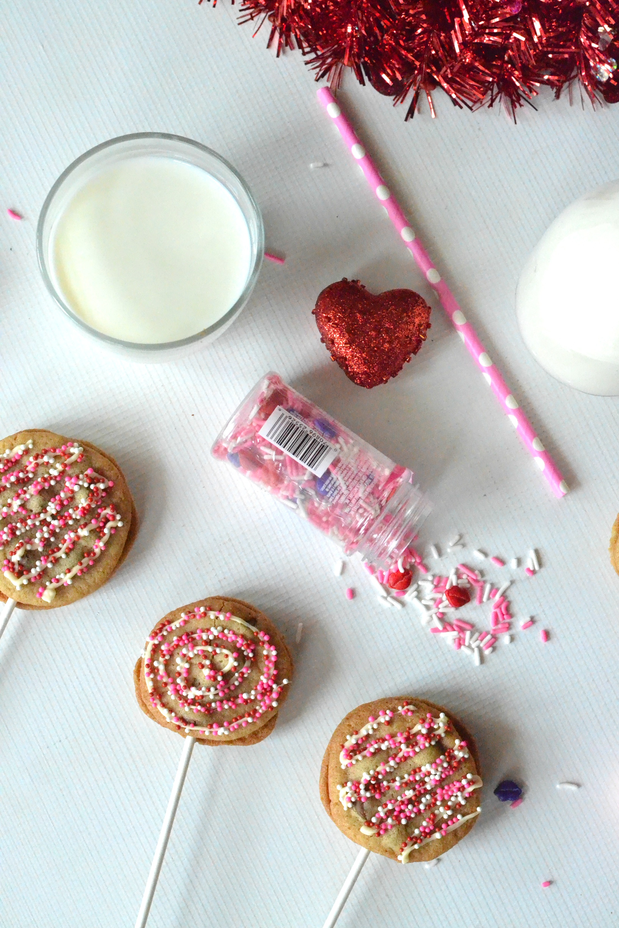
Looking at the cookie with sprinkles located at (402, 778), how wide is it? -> roughly 69 mm
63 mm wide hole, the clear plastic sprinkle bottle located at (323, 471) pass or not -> yes
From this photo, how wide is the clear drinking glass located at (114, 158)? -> roughly 88 mm
